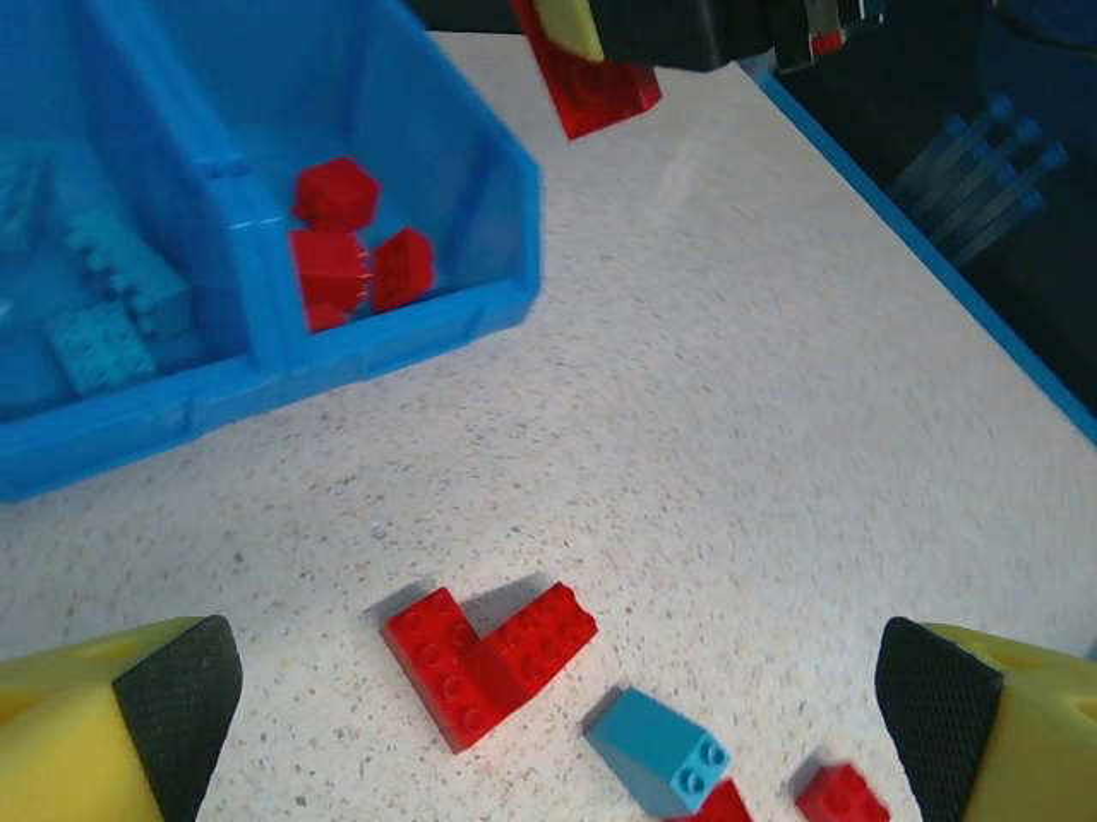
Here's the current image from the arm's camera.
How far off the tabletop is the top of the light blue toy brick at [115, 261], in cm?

Its top is 3.7 cm up.

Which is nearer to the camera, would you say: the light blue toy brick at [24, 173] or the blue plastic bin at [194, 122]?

Closer: the blue plastic bin

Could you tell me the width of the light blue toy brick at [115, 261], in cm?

Roughly 3.1 cm.

